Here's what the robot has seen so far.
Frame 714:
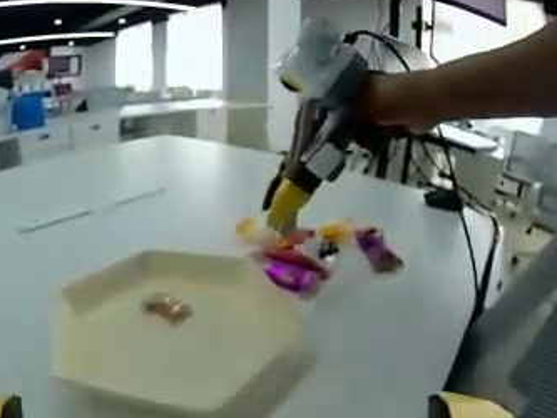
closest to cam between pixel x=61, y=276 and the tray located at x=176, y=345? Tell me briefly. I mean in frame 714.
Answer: Looks like the tray located at x=176, y=345.
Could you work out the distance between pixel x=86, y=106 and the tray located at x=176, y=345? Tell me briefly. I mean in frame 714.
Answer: I'd say 394 cm.
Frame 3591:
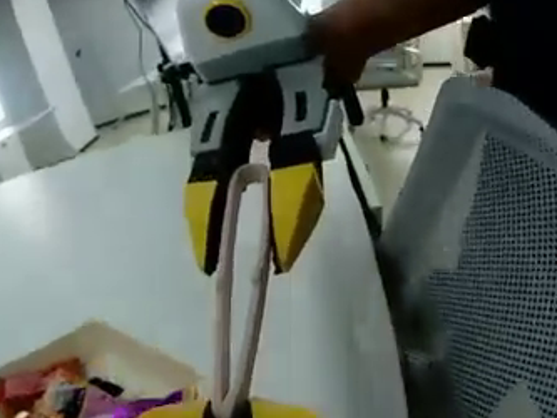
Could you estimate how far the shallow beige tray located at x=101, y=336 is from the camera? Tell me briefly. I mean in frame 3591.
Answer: It's roughly 24 cm from the lens.
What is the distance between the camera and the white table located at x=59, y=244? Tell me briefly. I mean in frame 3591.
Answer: Somewhere near 43 cm.
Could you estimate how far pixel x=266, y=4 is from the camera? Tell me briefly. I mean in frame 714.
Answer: That's 405 cm.
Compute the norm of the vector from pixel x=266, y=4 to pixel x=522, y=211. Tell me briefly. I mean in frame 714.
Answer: About 399 cm apart.
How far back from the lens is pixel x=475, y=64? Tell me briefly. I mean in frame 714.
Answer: I'd say 27 cm.
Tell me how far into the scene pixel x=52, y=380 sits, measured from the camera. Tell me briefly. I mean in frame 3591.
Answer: The depth is 20 cm.
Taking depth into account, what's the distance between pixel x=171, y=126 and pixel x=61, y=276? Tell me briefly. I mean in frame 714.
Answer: It's about 318 cm.
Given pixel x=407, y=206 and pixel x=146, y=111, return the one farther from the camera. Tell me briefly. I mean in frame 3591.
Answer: Pixel x=146, y=111 is the farther one.
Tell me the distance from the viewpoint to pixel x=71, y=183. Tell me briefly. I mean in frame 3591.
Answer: It's 65 cm away.
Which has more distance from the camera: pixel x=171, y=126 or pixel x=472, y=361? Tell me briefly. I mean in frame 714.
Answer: Pixel x=171, y=126 is the farther one.
